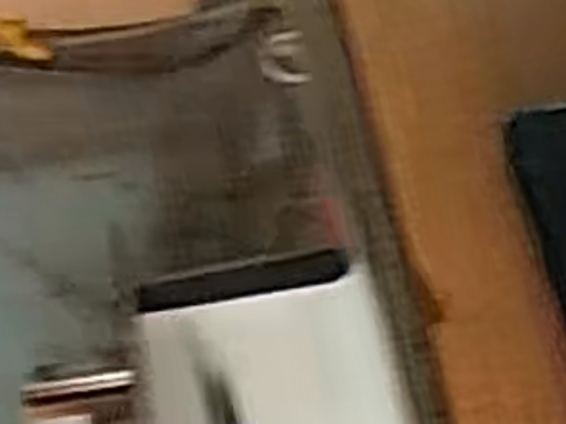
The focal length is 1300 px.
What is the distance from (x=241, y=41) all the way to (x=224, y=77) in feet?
0.20

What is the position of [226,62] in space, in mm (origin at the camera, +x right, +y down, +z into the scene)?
(-80, -213, 1843)

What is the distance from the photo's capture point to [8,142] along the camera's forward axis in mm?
1733

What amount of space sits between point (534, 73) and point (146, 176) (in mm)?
946

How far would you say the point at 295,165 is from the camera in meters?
1.78

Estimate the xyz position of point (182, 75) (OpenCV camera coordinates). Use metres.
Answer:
(-0.144, -0.196, 1.862)

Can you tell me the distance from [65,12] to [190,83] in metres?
0.20

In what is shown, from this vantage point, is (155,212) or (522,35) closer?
(522,35)

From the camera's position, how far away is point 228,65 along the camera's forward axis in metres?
1.85

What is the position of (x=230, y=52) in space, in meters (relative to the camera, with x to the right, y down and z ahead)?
(-0.075, -0.226, 1.839)

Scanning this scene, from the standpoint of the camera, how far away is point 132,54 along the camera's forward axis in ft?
6.10

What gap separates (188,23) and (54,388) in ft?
3.21

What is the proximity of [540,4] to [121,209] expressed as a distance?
0.96 metres

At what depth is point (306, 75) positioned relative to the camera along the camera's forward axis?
1.84 meters

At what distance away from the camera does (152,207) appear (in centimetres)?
172.6

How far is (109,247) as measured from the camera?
1.73 m

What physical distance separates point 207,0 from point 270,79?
0.15 meters

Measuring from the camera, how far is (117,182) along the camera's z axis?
172.8cm

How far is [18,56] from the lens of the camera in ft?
6.10
